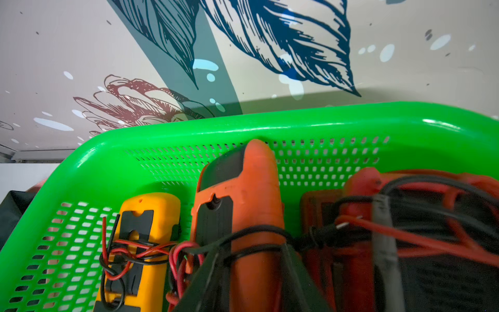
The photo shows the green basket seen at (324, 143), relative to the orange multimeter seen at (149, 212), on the right.
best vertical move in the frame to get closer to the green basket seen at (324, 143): up
